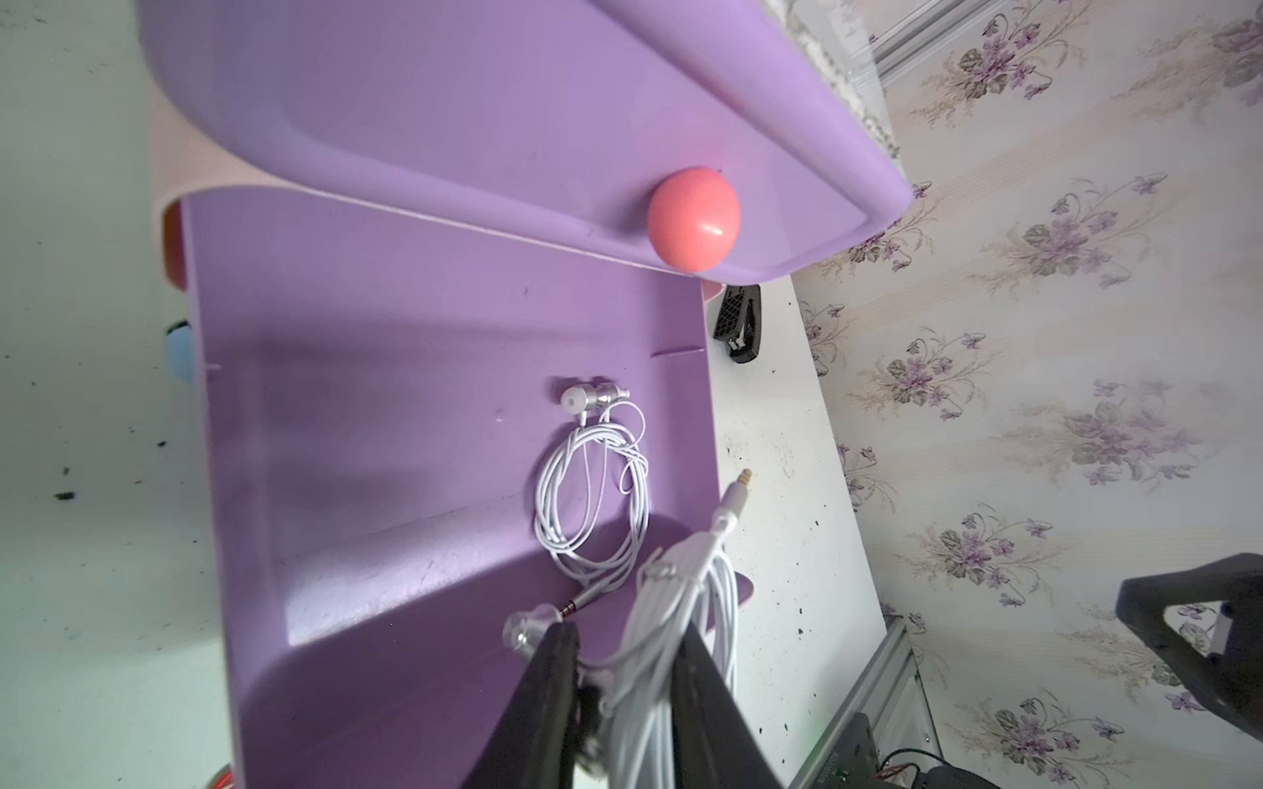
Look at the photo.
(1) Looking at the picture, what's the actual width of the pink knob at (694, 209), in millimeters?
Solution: 22 mm
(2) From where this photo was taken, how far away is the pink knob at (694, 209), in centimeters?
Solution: 10.1 cm
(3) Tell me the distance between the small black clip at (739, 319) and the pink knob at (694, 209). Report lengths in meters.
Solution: 0.391 m
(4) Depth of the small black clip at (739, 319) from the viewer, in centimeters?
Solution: 47.5 cm
